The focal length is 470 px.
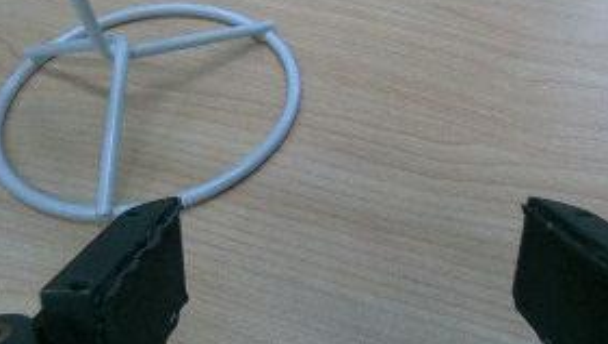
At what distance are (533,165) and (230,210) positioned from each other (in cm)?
11.6

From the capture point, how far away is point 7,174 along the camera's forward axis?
18.3cm

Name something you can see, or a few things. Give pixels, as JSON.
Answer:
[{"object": "white ring", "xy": [143, 111]}]

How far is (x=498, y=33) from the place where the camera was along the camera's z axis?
9.18 inches

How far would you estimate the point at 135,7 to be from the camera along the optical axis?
251 millimetres

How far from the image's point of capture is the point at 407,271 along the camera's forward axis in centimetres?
15.3

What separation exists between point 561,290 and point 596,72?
0.170 meters

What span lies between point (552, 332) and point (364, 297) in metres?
0.070

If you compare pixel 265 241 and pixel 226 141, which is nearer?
pixel 265 241

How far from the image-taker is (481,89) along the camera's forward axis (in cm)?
20.7

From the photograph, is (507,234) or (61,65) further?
(61,65)

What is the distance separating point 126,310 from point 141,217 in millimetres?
21

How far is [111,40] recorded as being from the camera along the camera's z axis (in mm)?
191

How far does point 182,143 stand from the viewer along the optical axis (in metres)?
0.194

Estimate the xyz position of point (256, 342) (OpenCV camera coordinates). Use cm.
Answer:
(-1.4, 5.2, 14.0)

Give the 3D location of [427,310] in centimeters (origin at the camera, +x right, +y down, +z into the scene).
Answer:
(3.8, 4.3, 14.4)

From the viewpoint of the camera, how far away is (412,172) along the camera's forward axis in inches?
7.06
